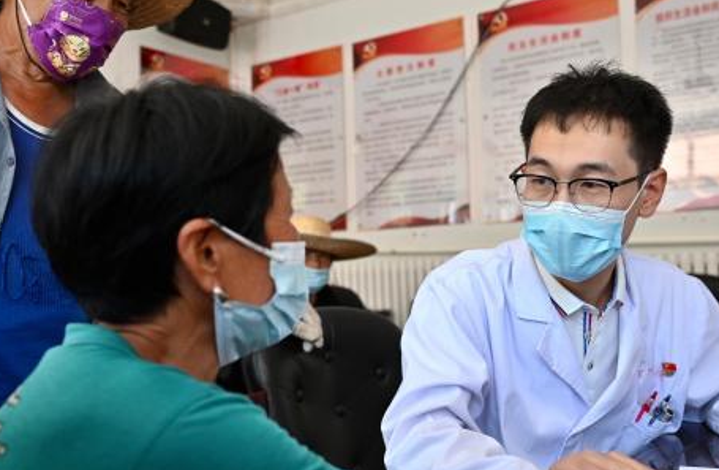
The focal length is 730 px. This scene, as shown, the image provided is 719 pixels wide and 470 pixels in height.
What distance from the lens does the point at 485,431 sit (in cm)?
126

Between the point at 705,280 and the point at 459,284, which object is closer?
the point at 459,284

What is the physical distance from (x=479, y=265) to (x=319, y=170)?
139 inches

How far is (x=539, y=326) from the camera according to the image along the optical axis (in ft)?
4.09

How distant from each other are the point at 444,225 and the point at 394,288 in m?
0.49

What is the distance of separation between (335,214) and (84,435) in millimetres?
4188

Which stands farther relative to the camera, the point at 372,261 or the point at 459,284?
the point at 372,261

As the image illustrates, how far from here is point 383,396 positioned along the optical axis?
1.62 m

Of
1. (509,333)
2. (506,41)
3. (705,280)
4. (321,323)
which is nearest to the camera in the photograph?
(509,333)

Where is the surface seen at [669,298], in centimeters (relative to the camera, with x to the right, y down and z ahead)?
(59, 12, 139)

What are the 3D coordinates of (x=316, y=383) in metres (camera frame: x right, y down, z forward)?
(-0.09, 0.32, 1.56)

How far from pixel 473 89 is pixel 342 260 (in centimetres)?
123

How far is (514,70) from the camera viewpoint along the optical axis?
404 centimetres

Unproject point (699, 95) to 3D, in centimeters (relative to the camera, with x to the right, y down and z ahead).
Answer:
(162, -66, 353)

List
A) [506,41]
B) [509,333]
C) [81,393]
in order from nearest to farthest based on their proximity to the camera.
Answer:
[81,393], [509,333], [506,41]

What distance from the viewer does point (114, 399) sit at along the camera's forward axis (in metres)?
0.57

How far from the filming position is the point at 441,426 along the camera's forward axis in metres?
1.02

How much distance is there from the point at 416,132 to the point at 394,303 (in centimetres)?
103

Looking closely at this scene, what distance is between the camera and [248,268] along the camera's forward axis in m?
0.76

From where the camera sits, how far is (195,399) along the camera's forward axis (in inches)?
22.8

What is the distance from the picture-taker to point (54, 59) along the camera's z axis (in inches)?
55.4

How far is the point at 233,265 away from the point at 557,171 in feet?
2.43

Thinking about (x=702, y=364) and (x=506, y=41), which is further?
(x=506, y=41)
